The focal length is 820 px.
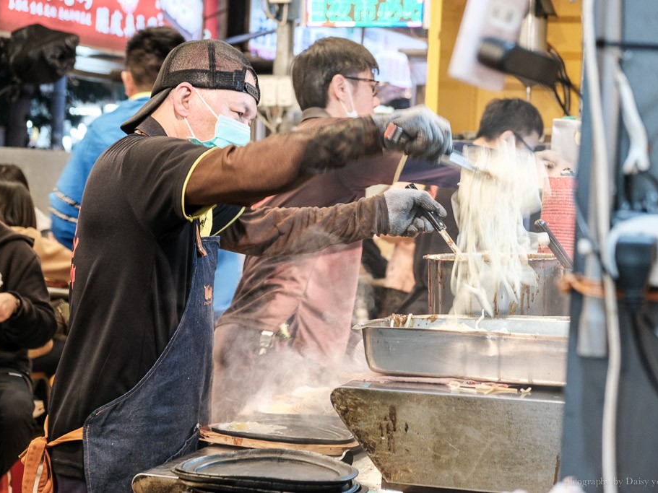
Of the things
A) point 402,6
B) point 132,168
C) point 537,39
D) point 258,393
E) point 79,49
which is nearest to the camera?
point 132,168

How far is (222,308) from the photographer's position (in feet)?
12.8

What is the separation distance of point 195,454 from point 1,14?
6773 millimetres

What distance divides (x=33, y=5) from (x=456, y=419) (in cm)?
739

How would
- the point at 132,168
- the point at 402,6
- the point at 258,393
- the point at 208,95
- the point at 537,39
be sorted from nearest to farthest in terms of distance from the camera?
the point at 132,168 < the point at 208,95 < the point at 258,393 < the point at 537,39 < the point at 402,6

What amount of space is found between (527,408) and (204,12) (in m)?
9.92

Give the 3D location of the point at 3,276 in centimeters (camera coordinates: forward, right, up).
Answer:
(436, -174, -16)

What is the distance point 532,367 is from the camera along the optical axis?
81.3 inches

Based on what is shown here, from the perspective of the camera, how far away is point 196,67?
2481mm

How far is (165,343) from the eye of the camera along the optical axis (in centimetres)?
222

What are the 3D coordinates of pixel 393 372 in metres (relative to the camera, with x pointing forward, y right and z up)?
(2.17, 0.17, -0.33)

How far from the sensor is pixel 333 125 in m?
1.78

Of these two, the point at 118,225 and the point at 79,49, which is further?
the point at 79,49

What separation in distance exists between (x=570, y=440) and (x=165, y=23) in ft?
29.6

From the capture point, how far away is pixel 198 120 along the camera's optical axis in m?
2.51

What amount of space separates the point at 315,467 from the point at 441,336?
47 centimetres

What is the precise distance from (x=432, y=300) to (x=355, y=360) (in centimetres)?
92

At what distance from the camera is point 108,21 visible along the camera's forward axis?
28.9ft

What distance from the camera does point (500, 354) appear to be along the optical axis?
2.09 meters

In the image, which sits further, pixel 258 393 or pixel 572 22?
pixel 572 22

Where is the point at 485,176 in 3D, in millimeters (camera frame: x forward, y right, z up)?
(2753, 523, 235)

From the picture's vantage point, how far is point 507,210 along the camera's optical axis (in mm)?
2828

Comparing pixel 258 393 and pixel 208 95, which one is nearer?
pixel 208 95
